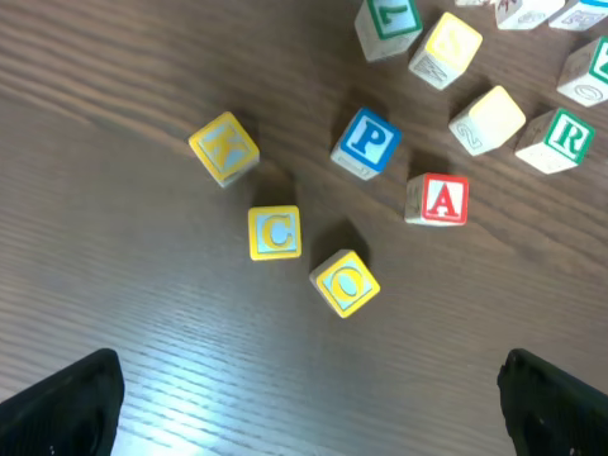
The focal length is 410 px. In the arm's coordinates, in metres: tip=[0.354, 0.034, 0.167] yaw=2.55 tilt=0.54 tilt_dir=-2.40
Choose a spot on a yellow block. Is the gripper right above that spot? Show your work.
Yellow block: pixel (455, 39)
Spot straight below the gripper: (268, 297)
Error right in the picture ≈ 0.112 m
Error up in the picture ≈ 0.163 m
Picture right, in the arm's axes = (cos(yaw), sin(yaw)) = (cos(2.55), sin(2.55)) = (-0.830, 0.558)
Picture up, in the arm's axes = (-sin(yaw), cos(yaw)) = (-0.558, -0.830)
Move = error right × picture right + error up × picture up = 0.112 × (-0.830, 0.558) + 0.163 × (-0.558, -0.830) = (-0.184, -0.073) m
New position = tip + move = (0.354, 0.034) + (-0.184, -0.073) = (0.170, -0.039) m
Length of the move = √((-0.184)² + (-0.073)²) = 0.198 m
Lined up (within 0.02 m)? 0.198 ≥ 0.02, so no
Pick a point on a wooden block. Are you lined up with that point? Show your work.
Wooden block: pixel (222, 145)
Spot straight below the gripper: (268, 297)
Error right in the picture ≈ -0.030 m
Error up in the picture ≈ 0.089 m
Picture right, in the arm's axes = (cos(yaw), sin(yaw)) = (cos(2.55), sin(2.55)) = (-0.830, 0.558)
Picture up, in the arm's axes = (-sin(yaw), cos(yaw)) = (-0.558, -0.830)
Move = error right × picture right + error up × picture up = -0.030 × (-0.830, 0.558) + 0.089 × (-0.558, -0.830) = (-0.025, -0.091) m
New position = tip + move = (0.354, 0.034) + (-0.025, -0.091) = (0.329, -0.057) m
Length of the move = √((-0.025)² + (-0.091)²) = 0.094 m
Lined up (within 0.02 m)? 0.094 ≥ 0.02, so no
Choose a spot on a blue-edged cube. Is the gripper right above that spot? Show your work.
Blue-edged cube: pixel (371, 137)
Spot straight below the gripper: (268, 297)
Error right in the picture ≈ 0.058 m
Error up in the picture ≈ 0.098 m
Picture right, in the arm's axes = (cos(yaw), sin(yaw)) = (cos(2.55), sin(2.55)) = (-0.830, 0.558)
Picture up, in the arm's axes = (-sin(yaw), cos(yaw)) = (-0.558, -0.830)
Move = error right × picture right + error up × picture up = 0.058 × (-0.830, 0.558) + 0.098 × (-0.558, -0.830) = (-0.103, -0.049) m
New position = tip + move = (0.354, 0.034) + (-0.103, -0.049) = (0.251, -0.015) m
Length of the move = √((-0.103)² + (-0.049)²) = 0.114 m
Lined up (within 0.02 m)? 0.114 ≥ 0.02, so no
